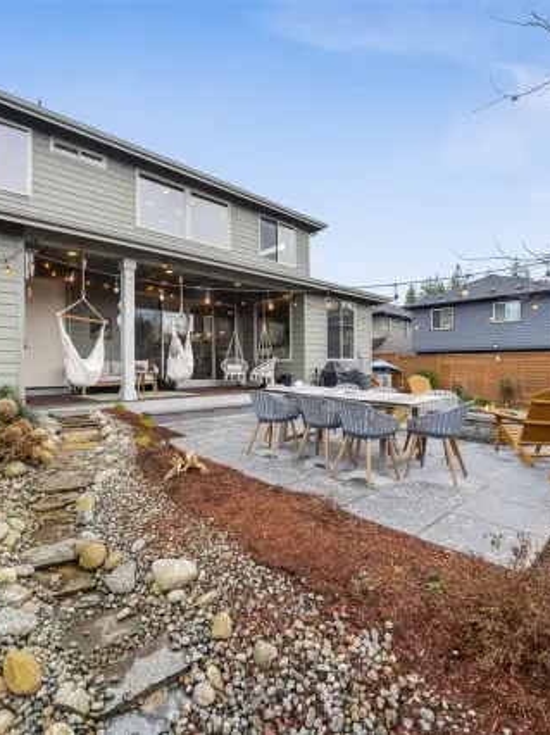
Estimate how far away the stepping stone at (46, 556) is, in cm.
269.3
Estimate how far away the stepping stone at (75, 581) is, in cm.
252.7
